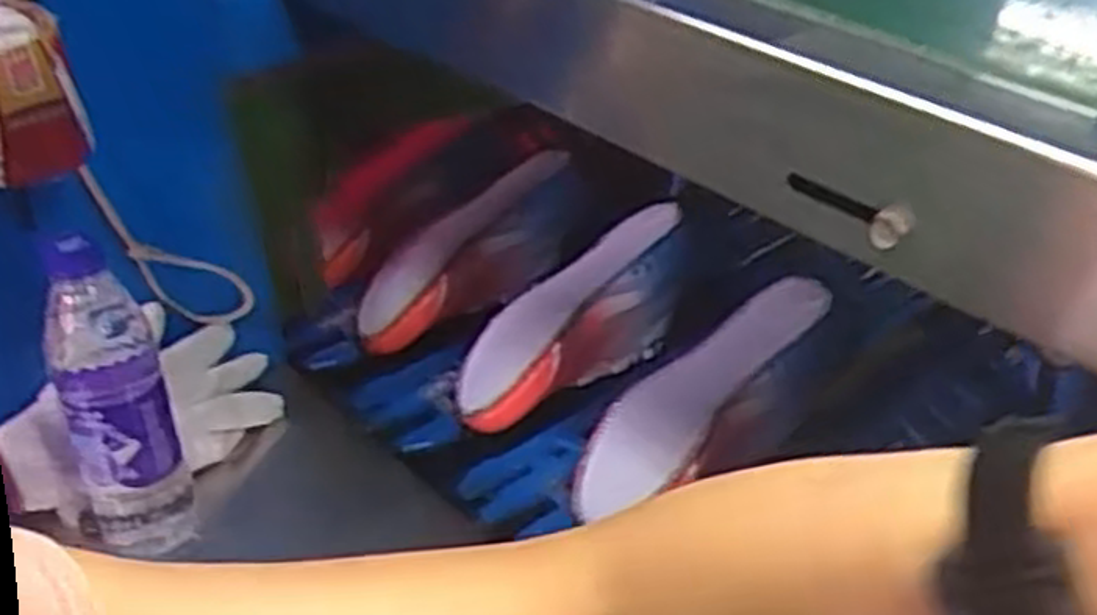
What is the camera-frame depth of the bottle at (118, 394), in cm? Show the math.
Edge pixels: (64, 234), (163, 554)
Physical size parallel to the image plane: about 21.0 cm
Size in pixels = sqrt((163 - 64)^2 + (554 - 234)^2) = 335 px
Focal length: about 1130 px
Depth = focal length * physical size / size in pixels = 1130 * 21.0 / 335 = 70.8 cm
